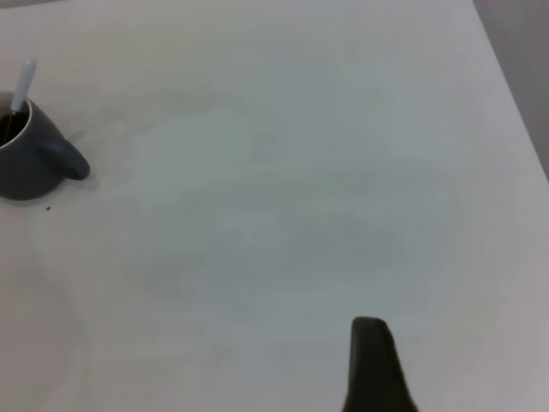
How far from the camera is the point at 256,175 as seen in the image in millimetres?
564

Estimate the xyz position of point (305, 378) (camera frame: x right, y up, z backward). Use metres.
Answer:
(0.031, -0.147, -0.458)

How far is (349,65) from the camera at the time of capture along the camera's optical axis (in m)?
0.637

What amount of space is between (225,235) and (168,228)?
0.059 m

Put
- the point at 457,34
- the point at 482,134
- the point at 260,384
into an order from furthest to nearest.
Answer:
the point at 457,34 > the point at 482,134 > the point at 260,384

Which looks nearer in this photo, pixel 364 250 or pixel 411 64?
pixel 364 250

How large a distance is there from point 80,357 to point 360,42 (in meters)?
0.481

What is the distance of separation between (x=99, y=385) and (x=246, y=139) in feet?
0.961

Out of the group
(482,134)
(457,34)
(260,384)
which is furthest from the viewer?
(457,34)

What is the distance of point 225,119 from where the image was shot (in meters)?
0.603

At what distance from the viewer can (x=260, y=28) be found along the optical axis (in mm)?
673

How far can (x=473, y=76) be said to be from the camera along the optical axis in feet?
2.041

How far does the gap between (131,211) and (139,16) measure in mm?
295

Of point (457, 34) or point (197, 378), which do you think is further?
point (457, 34)

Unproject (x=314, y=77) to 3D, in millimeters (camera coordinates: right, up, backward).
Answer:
(54, 160, -630)

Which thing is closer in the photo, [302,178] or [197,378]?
[197,378]

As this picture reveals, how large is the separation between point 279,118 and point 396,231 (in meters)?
0.188

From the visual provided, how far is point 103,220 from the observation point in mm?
543

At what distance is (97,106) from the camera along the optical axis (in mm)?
618

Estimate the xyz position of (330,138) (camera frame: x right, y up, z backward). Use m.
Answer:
(0.068, 0.080, -0.584)

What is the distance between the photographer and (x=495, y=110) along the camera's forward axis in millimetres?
596

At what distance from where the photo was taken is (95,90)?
63.0 cm

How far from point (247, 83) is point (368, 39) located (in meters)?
0.165
